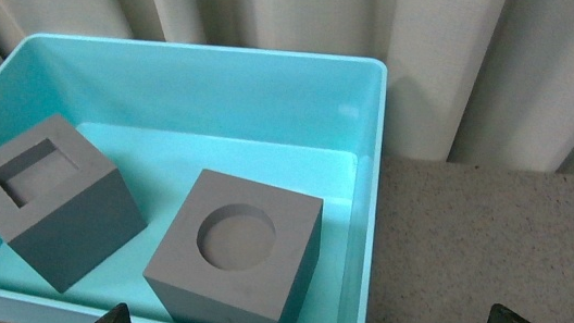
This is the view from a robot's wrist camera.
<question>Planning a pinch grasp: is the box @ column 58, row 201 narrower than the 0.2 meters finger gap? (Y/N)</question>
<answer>Y.</answer>
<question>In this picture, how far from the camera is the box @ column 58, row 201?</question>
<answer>I'd estimate 30.2 centimeters.</answer>
